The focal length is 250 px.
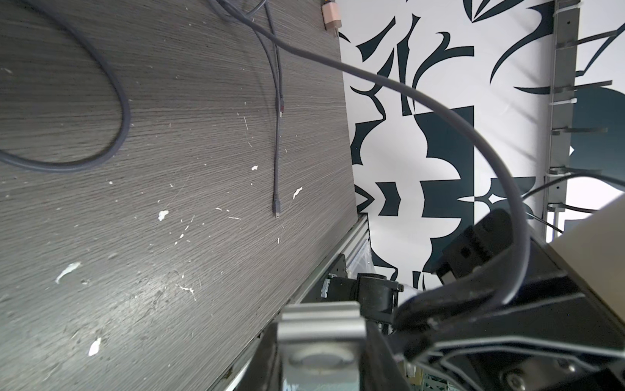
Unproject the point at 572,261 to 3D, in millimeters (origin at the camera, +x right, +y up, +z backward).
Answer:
(109, -26, -104)

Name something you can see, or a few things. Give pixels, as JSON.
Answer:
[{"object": "cable", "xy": [516, 201]}]

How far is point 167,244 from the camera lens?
24.9 cm

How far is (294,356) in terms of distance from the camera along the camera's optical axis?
0.241ft

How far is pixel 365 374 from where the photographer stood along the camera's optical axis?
0.07 m

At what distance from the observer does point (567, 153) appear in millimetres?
510

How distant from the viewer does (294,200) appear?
0.45 metres

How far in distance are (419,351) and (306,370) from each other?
43 mm

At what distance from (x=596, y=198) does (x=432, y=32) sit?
49.0cm

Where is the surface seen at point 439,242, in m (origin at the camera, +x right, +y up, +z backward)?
(0.361, -0.124, -0.714)

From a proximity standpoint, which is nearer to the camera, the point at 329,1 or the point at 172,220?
the point at 172,220

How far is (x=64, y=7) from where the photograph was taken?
0.19 meters

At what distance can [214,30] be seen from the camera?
0.30 meters

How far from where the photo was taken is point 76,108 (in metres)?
0.19

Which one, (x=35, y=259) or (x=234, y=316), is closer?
(x=35, y=259)

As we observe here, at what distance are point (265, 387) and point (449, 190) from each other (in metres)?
0.71

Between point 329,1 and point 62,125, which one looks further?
point 329,1

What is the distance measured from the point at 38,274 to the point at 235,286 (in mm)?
185
